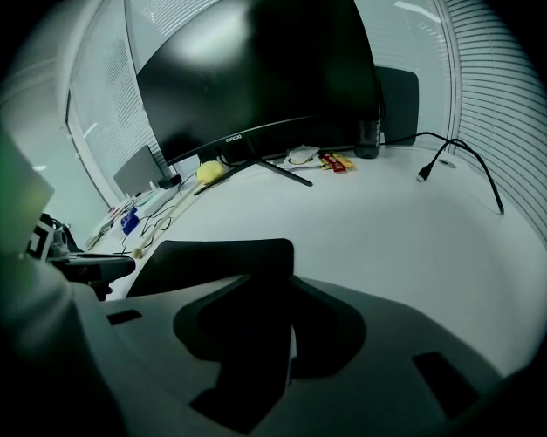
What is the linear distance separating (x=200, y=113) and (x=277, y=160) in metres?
0.25

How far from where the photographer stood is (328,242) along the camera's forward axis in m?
0.15

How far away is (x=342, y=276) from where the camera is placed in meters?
0.12

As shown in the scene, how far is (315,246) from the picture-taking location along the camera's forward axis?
0.15 metres

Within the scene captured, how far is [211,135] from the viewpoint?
272 mm

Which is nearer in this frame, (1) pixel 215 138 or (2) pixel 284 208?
(2) pixel 284 208

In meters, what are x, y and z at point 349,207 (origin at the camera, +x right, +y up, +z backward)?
(0.114, 0.017, -0.181)

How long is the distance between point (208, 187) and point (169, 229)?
0.17 meters

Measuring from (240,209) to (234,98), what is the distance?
23.5 cm

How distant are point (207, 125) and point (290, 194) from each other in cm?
26.3

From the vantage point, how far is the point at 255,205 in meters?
0.24

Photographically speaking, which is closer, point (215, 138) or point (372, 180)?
point (372, 180)

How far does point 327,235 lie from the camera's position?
15.6 cm

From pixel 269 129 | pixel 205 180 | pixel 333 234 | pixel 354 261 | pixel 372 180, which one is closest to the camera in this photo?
pixel 354 261

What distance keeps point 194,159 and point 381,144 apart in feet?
2.41

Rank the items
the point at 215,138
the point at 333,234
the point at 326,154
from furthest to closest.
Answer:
1. the point at 326,154
2. the point at 215,138
3. the point at 333,234

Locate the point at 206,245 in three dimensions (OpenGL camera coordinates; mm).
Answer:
(-101, -41, -184)

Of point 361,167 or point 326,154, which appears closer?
point 361,167

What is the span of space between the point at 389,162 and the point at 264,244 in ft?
1.19

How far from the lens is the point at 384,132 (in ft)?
0.92

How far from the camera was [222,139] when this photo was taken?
274 millimetres

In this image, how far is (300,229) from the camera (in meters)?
0.17

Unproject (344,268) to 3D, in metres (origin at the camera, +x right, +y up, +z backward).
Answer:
(0.073, -0.051, -0.122)
